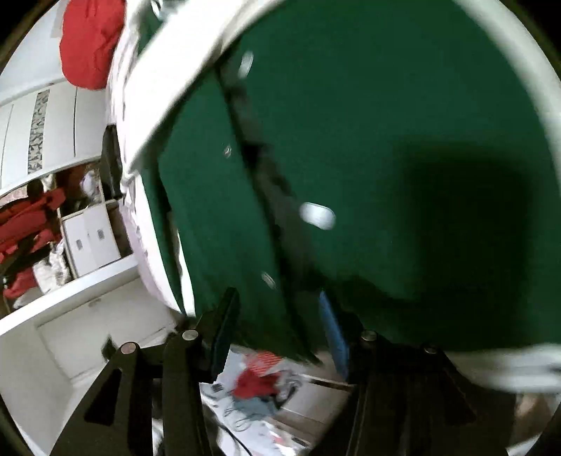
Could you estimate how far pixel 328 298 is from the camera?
0.105 metres

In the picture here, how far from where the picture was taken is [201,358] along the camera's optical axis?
0.066m

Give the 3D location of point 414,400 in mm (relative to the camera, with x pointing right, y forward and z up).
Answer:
(38, 39, -46)

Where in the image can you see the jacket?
(368, 133)

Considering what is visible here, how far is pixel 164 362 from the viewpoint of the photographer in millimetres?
57

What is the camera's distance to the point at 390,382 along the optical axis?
0.160ft

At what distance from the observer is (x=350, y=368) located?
0.060 m

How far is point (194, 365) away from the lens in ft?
0.204

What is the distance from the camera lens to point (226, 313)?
9.6 cm

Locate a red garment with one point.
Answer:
[91, 42]

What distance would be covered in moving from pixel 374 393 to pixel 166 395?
0.194 ft

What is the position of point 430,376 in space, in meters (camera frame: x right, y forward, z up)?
(0.048, 0.046, -0.044)

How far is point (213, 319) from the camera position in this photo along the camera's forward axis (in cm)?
9.0
